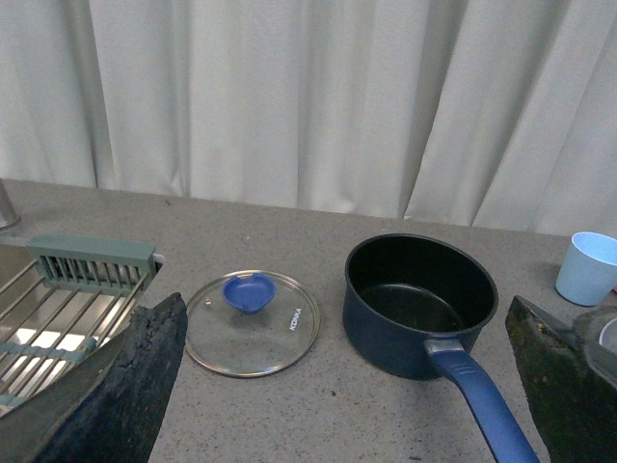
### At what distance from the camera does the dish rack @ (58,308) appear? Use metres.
Around 0.579 metres

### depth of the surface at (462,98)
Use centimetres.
Around 57.3 centimetres

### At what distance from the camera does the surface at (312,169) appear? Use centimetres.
Around 69.1 centimetres

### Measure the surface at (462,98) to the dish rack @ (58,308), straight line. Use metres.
Around 0.686 metres

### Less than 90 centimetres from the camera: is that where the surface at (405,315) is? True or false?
True

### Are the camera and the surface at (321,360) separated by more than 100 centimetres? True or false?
False

